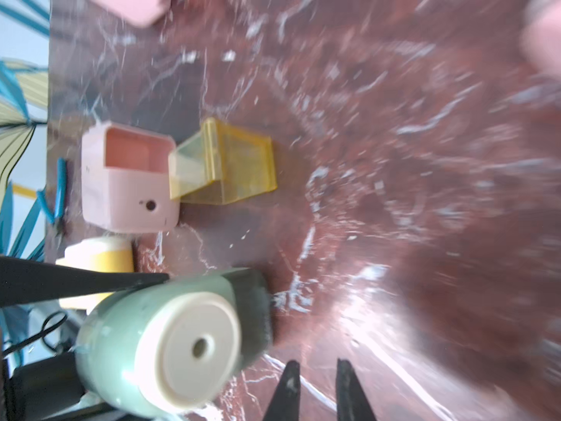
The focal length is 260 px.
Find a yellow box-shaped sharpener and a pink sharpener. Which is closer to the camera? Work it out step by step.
Yellow box-shaped sharpener: at (221, 165), depth ≈ 14.1 cm
Pink sharpener: at (127, 202), depth ≈ 19.8 cm
Compare the depths: 14.1 < 19.8
Closer: yellow box-shaped sharpener
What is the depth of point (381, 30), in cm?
13.8
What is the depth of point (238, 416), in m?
0.202
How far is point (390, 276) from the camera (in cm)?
13.8
